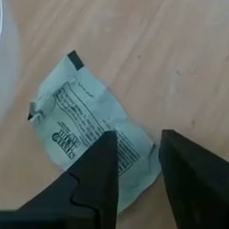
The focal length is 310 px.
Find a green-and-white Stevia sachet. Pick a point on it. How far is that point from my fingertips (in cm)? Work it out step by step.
Where the fingertips would meet: pixel (138, 140), depth ≈ 11.0 cm
Green-and-white Stevia sachet: pixel (87, 117), depth ≈ 11.1 cm
Forward = object depth − fingertip depth = 11.1 − 11.0 = 0.1 cm
Right of the fingertips ≈ -1.8 cm
Down from the fingertips ≈ -0.8 cm
Straight-line distance = √(forward² + right² + down²) = √(0.1² + (-1.8)² + (-0.8)²) = 2.0 cm
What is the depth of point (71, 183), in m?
0.07
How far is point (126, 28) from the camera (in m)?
0.12
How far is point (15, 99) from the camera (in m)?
0.12
